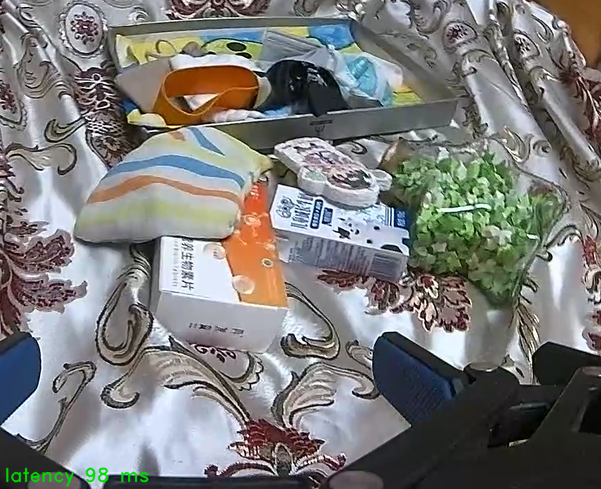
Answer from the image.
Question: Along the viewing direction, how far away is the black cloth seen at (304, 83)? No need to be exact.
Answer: Looks like 484 millimetres.

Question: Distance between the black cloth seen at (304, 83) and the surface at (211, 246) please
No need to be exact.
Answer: Straight line: 241 millimetres.

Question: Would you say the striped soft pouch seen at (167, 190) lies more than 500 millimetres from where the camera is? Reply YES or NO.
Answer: NO

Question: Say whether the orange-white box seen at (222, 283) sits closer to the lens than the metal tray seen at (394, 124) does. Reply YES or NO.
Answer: YES

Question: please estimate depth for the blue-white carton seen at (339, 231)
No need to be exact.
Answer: Roughly 390 millimetres from the viewpoint.

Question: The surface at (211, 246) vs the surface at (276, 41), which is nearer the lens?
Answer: The surface at (211, 246) is in front.

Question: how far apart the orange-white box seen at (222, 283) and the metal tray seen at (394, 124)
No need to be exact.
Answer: approx 314 millimetres

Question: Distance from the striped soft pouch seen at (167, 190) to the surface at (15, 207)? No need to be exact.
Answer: The distance is about 120 millimetres.

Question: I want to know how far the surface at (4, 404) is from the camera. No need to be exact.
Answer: Roughly 105 millimetres from the viewpoint.

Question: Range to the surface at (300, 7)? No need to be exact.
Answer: Somewhere near 711 millimetres.

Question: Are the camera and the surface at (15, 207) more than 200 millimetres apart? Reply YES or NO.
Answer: YES

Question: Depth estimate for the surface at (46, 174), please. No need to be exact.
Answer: Estimated at 377 millimetres.

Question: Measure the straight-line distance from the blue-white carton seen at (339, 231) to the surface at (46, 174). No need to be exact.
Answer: Around 237 millimetres.

